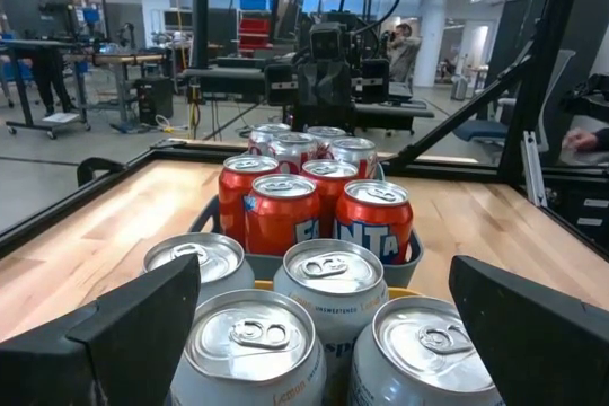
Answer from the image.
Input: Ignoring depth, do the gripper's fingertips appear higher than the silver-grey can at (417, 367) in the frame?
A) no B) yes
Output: B)
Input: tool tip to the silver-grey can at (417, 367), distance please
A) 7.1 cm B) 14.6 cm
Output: A)
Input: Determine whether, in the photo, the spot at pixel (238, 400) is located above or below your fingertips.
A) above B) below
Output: B)
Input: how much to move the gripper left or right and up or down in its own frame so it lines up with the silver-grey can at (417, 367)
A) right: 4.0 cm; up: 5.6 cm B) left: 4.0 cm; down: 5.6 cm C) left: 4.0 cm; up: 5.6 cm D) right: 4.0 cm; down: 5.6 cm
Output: D)
